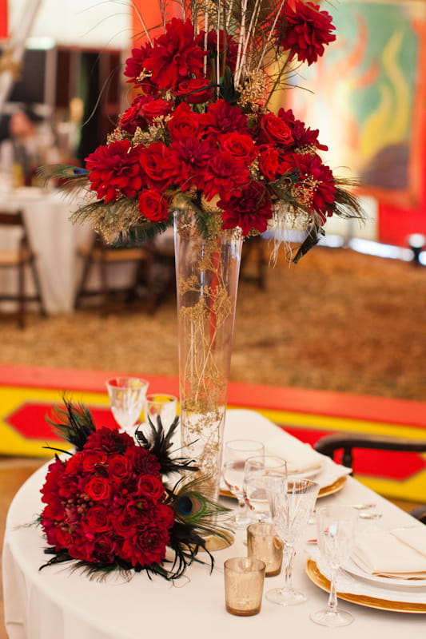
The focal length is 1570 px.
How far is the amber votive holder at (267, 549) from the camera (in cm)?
237.3
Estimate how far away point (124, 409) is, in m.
2.81
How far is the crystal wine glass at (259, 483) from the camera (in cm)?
245.6
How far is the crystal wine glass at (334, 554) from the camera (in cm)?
218.0
